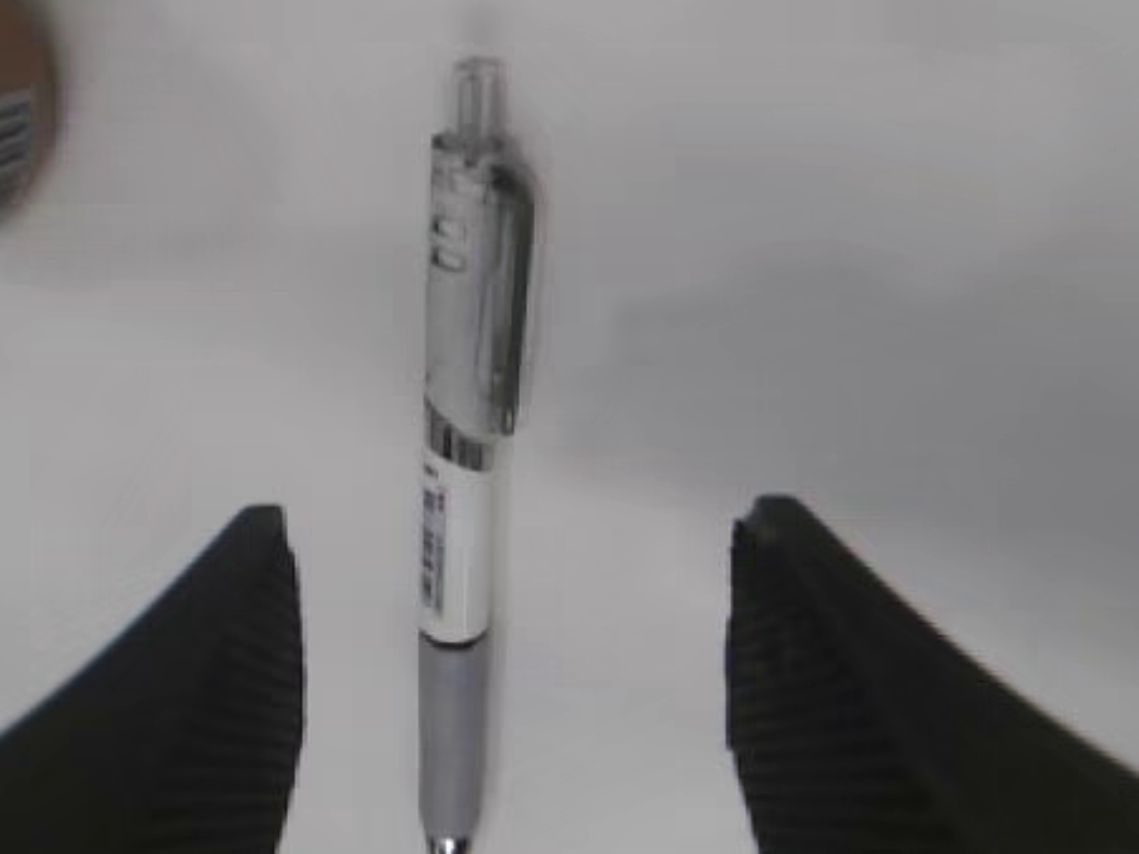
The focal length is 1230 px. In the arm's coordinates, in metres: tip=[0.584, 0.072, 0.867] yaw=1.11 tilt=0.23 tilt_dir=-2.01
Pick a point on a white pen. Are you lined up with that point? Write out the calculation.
White pen: at (482, 205)
Spot straight below the gripper: (612, 244)
Error right in the picture ≈ -0.018 m
Error up in the picture ≈ 0.008 m
Picture right, in the arm's axes = (cos(yaw), sin(yaw)) = (cos(1.11), sin(1.11)) = (0.445, 0.896)
Picture up, in the arm's axes = (-sin(yaw), cos(yaw)) = (-0.896, 0.445)
Move = error right × picture right + error up × picture up = -0.018 × (0.445, 0.896) + 0.008 × (-0.896, 0.445) = (-0.015, -0.013) m
Target = tip + move = (0.584, 0.072) + (-0.015, -0.013) = (0.569, 0.059) m
Length of the move = √((-0.015)² + (-0.013)²) = 0.01985 m
Lined up (within 0.02 m)? 0.01985 < 0.02, so yes
